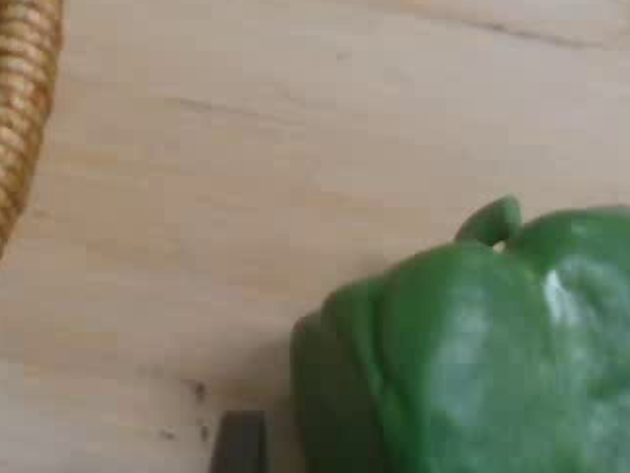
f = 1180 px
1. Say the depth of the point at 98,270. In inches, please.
9.9 inches
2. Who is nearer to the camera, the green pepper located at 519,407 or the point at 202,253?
The green pepper located at 519,407
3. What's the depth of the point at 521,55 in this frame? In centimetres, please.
27.8 centimetres
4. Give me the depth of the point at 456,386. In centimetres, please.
19.1 centimetres
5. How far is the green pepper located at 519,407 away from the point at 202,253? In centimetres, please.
8.9 centimetres
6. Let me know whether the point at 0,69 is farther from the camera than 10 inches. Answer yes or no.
No
